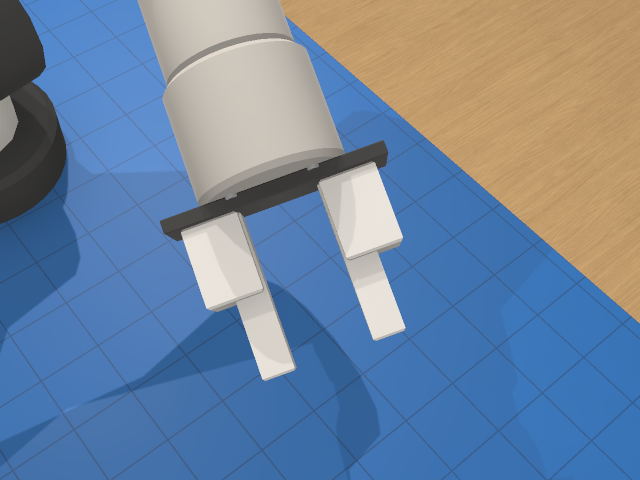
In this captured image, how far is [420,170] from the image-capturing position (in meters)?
0.533

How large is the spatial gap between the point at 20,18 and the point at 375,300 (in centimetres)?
25.3

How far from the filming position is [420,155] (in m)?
0.541

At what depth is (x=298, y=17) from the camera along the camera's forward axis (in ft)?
6.070

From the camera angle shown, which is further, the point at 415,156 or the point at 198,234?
the point at 415,156

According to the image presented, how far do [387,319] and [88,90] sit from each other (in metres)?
0.332

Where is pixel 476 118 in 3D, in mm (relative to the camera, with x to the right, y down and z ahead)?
(321, -249, 1694)

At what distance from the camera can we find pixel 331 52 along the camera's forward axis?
1.790 m

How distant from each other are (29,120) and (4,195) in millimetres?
52

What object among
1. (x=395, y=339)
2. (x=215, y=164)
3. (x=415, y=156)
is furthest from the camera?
(x=415, y=156)

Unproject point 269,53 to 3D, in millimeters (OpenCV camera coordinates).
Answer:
(-19, -71, 313)

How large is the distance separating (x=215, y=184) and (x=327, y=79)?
0.286 metres

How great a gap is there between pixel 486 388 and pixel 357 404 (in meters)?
0.071

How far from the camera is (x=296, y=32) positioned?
1.981 feet

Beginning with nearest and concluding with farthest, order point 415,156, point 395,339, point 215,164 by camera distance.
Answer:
point 215,164
point 395,339
point 415,156

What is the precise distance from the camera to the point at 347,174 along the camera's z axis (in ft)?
1.061

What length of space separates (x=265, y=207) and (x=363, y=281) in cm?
5.2

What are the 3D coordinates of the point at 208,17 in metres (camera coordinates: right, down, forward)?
(-0.043, -0.085, 0.315)

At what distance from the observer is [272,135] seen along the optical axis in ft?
1.000

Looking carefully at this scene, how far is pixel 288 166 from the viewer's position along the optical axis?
0.311 metres

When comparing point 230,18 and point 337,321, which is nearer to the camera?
point 230,18

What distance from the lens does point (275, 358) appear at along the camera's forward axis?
0.320 meters
